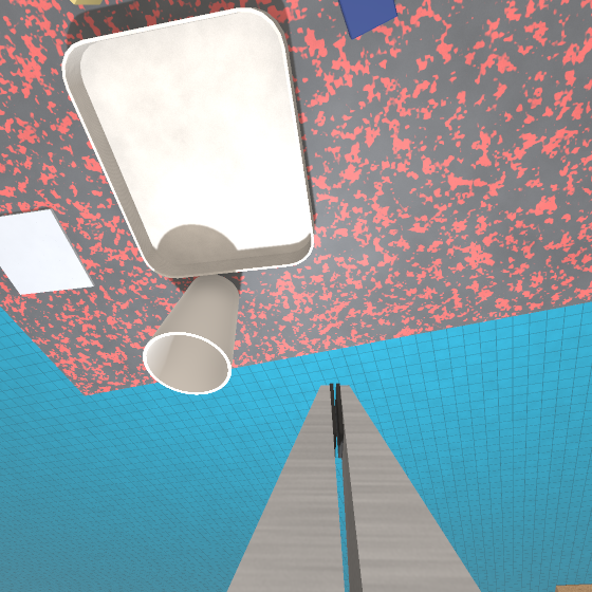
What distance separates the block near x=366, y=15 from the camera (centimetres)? 26.6 centimeters
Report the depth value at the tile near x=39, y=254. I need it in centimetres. 43.2 centimeters
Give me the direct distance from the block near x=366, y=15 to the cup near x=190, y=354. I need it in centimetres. 33.5 centimeters
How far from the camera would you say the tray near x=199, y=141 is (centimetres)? 35.0 centimeters
